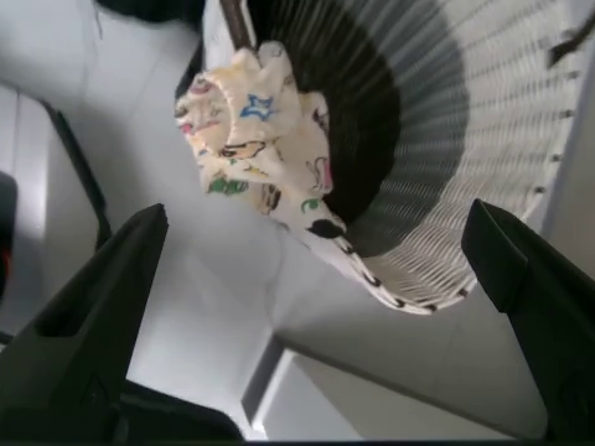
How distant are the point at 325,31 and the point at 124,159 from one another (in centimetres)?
41.3

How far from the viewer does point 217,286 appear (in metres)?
0.772

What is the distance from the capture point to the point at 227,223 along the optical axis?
30.33 inches

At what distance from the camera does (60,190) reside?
45.4cm

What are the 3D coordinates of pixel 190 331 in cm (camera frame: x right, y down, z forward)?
(-20.5, 20.7, 75.8)

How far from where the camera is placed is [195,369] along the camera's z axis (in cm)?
76.5

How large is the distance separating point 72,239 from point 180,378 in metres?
0.400

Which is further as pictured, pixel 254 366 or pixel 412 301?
pixel 254 366

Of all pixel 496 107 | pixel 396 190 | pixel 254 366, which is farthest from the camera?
pixel 254 366

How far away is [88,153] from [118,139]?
0.055 m

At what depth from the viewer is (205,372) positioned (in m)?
0.772

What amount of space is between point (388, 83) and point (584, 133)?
662 mm

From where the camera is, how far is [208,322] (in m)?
0.769

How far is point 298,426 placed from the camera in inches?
22.24

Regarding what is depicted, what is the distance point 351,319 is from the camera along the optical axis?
86.5cm

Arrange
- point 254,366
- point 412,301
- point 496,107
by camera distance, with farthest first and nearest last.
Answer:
1. point 254,366
2. point 496,107
3. point 412,301

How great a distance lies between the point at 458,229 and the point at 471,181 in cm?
7.5

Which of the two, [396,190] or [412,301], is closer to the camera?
[412,301]

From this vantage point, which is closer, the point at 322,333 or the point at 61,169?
the point at 61,169

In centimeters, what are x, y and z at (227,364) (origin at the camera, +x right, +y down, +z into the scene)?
(-13.8, 28.0, 78.4)

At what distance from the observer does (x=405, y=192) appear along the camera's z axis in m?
0.603

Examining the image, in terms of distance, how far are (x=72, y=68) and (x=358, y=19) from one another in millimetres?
489

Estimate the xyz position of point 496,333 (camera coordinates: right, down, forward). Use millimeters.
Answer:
(491, 274, 996)
